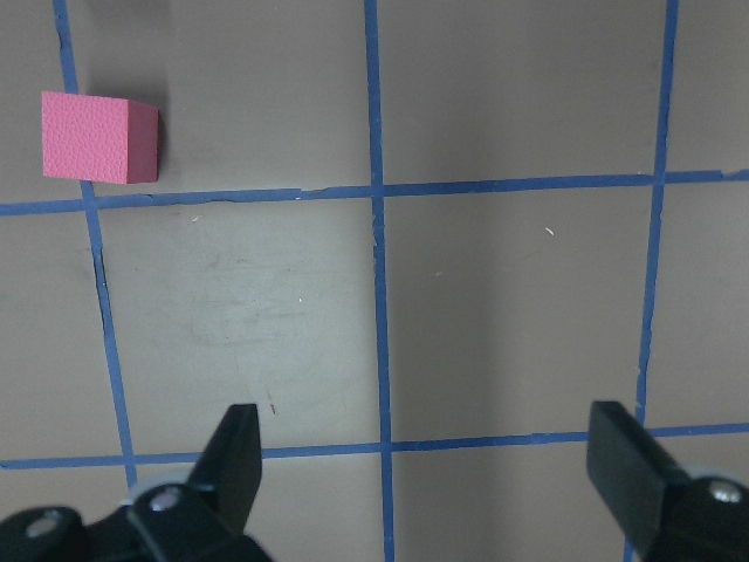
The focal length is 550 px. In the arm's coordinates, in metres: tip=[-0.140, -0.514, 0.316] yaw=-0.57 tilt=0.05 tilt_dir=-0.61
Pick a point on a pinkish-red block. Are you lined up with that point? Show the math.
Pinkish-red block: pixel (97, 139)
Going straight down, the gripper lands at: (387, 247)
Offset right in the picture ≈ -0.206 m
Offset up in the picture ≈ 0.093 m
Picture right, in the arm's axes = (cos(yaw), sin(yaw)) = (cos(-0.57), sin(-0.57)) = (0.842, -0.540)
Picture up, in the arm's axes = (-sin(yaw), cos(yaw)) = (0.540, 0.842)
Move = offset right * picture right + offset up * picture up = -0.206 * (0.842, -0.540) + 0.093 * (0.540, 0.842) = (-0.123, 0.190) m
Goal = tip + move = (-0.140, -0.514) + (-0.123, 0.190) = (-0.263, -0.324) m
Distance to move = sqrt((-0.123)^2 + 0.190^2) = 0.226 m
Lined up (within 0.02 m)? 0.226 >= 0.02, so no
